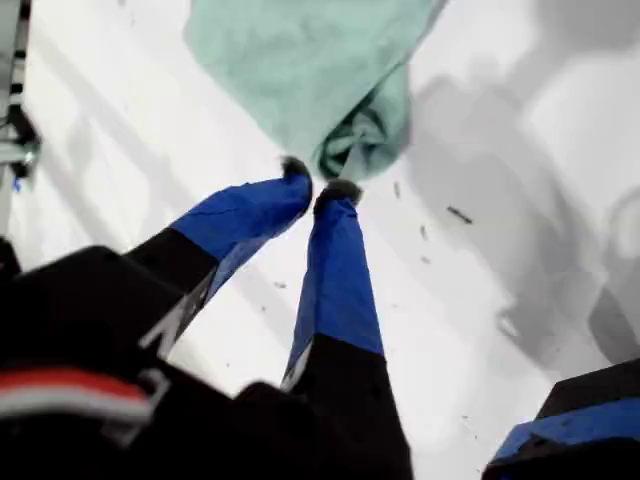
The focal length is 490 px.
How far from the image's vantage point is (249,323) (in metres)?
0.431

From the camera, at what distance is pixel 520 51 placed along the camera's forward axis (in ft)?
0.763

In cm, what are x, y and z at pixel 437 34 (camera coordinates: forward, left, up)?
(25.8, -6.3, 10.8)

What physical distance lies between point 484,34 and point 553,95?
0.150 ft

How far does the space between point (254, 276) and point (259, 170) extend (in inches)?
3.66

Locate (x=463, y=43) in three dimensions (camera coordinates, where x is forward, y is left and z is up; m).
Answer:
(0.250, -0.074, 0.100)

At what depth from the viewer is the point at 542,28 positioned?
0.224 metres

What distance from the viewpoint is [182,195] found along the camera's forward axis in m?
0.464

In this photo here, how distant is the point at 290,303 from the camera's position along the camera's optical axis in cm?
39.0

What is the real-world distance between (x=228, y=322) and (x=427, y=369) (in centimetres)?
20.9

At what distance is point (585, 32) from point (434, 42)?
0.072m

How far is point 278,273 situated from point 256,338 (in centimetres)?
7.2

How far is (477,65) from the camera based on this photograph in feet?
0.812

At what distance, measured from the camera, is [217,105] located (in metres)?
0.399

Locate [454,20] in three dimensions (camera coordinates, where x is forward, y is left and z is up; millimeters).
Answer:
(251, -70, 112)

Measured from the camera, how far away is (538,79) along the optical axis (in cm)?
22.9

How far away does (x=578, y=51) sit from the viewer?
21.6cm
